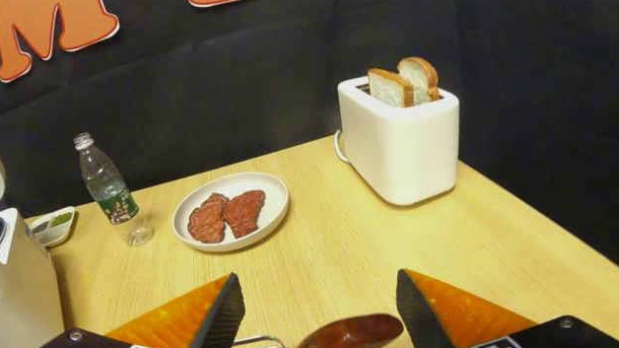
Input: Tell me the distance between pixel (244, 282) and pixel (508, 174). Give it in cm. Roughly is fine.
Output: 69cm
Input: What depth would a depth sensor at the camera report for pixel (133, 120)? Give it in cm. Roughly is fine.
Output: 62cm
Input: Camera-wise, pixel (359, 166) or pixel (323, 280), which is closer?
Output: Pixel (323, 280)
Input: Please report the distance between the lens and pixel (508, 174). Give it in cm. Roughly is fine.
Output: 70cm
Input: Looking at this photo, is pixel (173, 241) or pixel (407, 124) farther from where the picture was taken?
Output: Pixel (173, 241)
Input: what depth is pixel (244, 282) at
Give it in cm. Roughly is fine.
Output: 38cm
